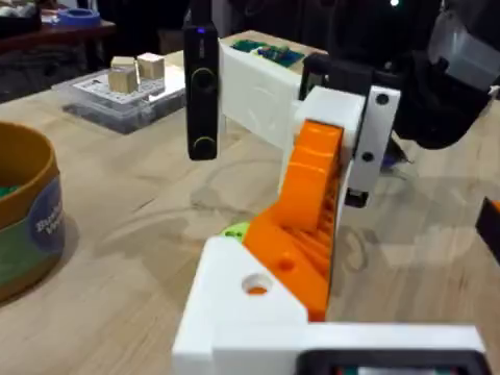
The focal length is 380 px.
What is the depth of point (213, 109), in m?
0.321
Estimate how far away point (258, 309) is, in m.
0.098
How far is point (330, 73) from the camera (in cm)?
22.9
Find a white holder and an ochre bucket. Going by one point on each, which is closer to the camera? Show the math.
White holder: at (240, 302), depth ~ 10.0 cm
Ochre bucket: at (13, 218), depth ~ 26.0 cm
Comparison: 10.0 < 26.0
Closer to the camera: white holder
